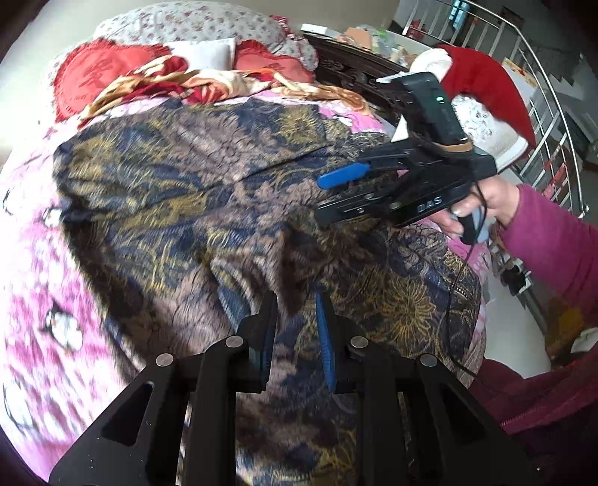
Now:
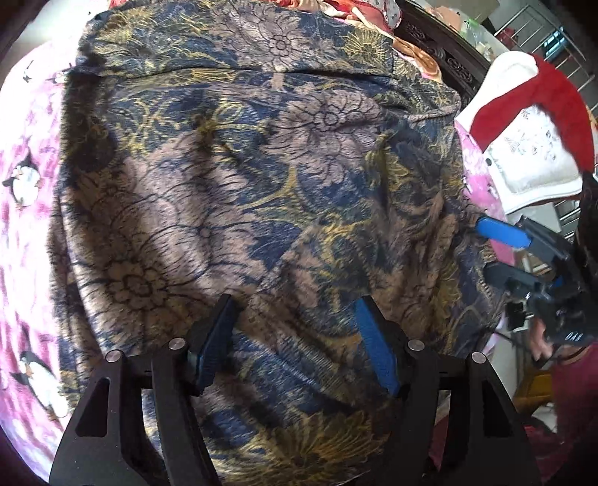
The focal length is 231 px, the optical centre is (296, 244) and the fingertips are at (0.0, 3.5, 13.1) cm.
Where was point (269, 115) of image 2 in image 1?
[248, 235]
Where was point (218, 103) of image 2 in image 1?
[207, 236]
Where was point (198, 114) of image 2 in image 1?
[196, 250]
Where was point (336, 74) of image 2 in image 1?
[282, 164]
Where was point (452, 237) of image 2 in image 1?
[414, 264]
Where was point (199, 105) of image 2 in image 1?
[193, 242]
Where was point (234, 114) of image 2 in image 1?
[222, 241]
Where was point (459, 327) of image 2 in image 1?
[442, 331]
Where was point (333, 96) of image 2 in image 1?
[289, 195]
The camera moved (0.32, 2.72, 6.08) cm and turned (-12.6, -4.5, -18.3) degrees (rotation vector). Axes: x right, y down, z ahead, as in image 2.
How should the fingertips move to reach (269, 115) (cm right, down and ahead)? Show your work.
Match in image 1: (248, 235)
Lens distortion: too large to triangulate
Estimated depth ≈ 15.2 cm
Right of the camera ≈ -2.0 cm
Down from the camera ≈ -9.7 cm
From the fingertips = (right, down, depth) - fingertips = (-2.0, -9.7, 15.2) - (0.0, 3.5, 13.1) = (-2.0, -13.2, 2.1) cm
If I closed now, would that point be between the fingertips? no
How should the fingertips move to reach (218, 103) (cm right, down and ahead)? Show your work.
Match in image 1: (207, 236)
Lens distortion: too large to triangulate
Estimated depth ≈ 13.7 cm
Right of the camera ≈ -5.6 cm
Down from the camera ≈ -10.2 cm
From the fingertips = (right, down, depth) - fingertips = (-5.6, -10.2, 13.7) - (0.0, 3.5, 13.1) = (-5.6, -13.7, 0.6) cm
If I closed now, would that point be between the fingertips? no
